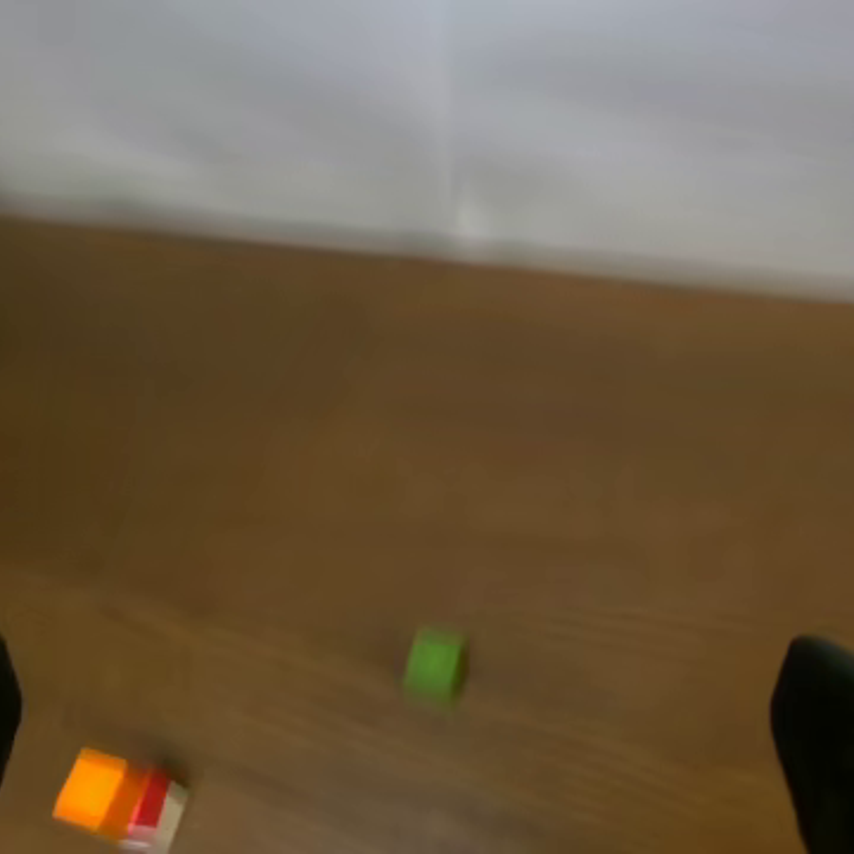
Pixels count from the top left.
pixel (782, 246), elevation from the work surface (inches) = 0.7
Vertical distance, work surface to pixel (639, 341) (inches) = 0.0
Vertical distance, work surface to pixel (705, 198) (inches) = 2.2
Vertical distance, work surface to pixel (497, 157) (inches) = 3.0
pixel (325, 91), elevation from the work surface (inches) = 5.0
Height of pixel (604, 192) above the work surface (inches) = 2.1
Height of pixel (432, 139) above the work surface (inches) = 3.5
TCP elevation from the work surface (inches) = 13.4
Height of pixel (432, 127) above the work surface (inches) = 3.9
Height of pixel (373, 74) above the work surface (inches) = 5.6
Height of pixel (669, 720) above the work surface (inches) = 0.0
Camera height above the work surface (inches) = 17.1
